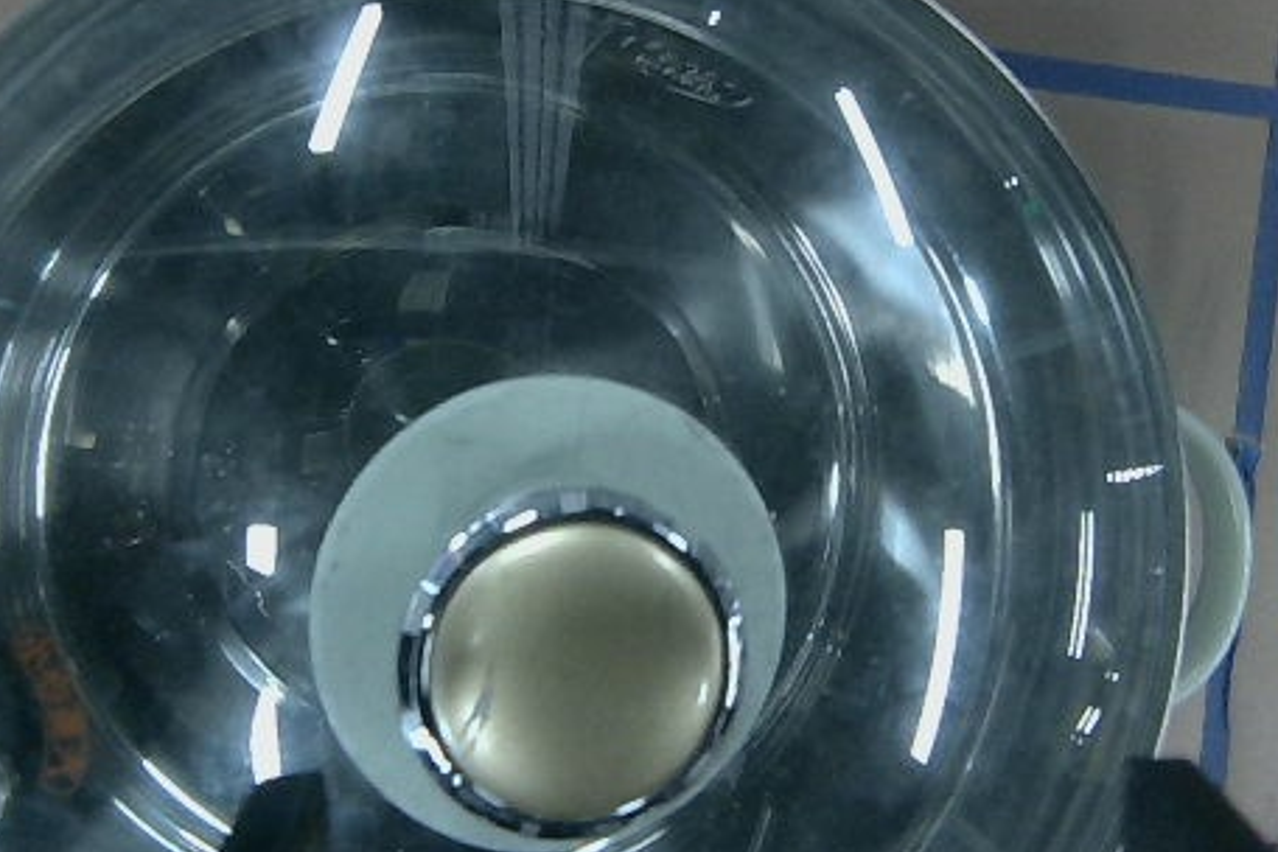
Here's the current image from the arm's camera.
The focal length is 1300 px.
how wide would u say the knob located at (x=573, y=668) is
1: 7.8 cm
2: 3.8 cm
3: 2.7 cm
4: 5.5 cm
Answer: 2
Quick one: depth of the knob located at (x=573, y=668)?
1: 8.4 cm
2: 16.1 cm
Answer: 2
